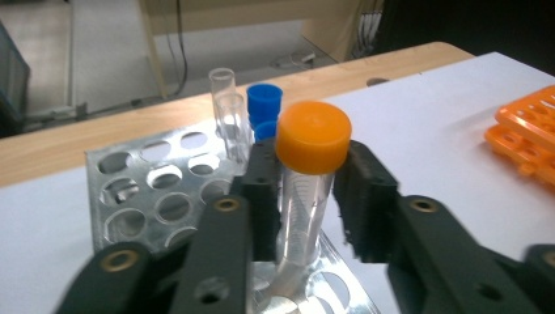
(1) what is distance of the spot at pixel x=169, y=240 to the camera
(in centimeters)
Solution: 13.0
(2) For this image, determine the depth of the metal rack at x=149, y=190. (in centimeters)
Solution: 15.2
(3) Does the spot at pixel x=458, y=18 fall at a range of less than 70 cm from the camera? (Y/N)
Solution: N
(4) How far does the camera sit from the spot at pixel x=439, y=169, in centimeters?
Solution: 28.3
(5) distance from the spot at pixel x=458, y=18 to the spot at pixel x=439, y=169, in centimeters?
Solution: 117.1
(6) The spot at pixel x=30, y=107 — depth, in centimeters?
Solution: 139.7
